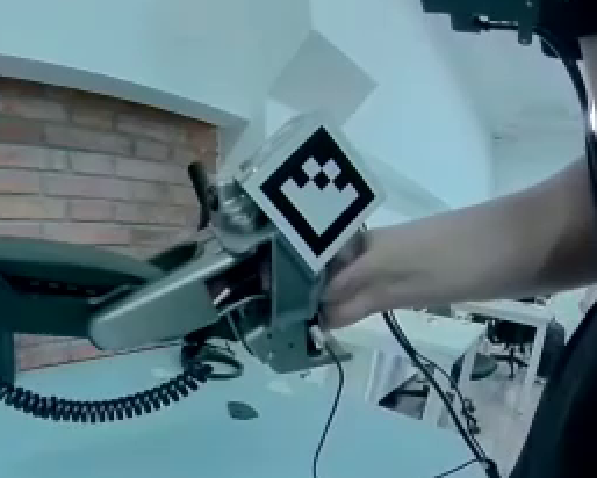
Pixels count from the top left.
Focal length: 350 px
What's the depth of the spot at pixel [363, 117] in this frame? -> roughly 164.3 centimeters
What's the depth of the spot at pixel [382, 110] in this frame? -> roughly 183.0 centimeters
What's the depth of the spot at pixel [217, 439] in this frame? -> roughly 48.1 centimeters
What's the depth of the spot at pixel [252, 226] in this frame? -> roughly 19.4 centimeters
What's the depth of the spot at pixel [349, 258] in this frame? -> roughly 23.4 centimeters
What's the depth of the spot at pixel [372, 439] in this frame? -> roughly 56.8 centimeters
